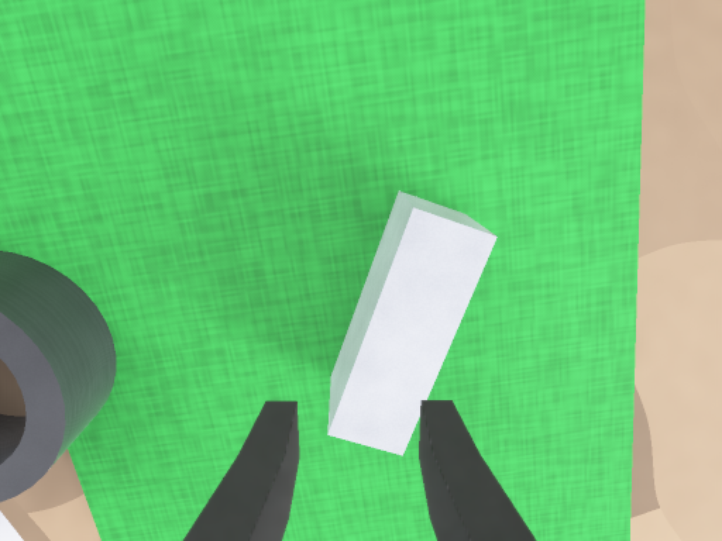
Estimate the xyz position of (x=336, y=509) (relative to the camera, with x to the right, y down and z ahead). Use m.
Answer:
(-0.014, 0.140, 0.282)

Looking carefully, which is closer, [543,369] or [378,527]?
[543,369]

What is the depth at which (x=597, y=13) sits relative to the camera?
212 millimetres

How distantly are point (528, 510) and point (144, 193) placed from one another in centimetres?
27.6

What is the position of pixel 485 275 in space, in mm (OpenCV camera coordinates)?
(63, 2, 245)

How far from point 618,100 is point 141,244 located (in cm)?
23.5

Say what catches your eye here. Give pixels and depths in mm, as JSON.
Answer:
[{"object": "block", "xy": [405, 321], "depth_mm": 195}]

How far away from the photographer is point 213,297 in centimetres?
24.3

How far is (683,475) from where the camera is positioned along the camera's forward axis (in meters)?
0.285

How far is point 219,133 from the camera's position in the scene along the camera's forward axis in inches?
8.70

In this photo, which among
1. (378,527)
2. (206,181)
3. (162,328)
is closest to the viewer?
(206,181)

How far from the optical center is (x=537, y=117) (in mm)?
224

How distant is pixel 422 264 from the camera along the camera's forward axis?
0.188 metres

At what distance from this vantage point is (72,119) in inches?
8.56

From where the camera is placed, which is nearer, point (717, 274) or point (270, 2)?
point (270, 2)

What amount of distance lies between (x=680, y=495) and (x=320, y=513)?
21.5 centimetres

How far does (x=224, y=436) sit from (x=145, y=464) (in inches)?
1.90

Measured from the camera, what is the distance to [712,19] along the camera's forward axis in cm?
21.5
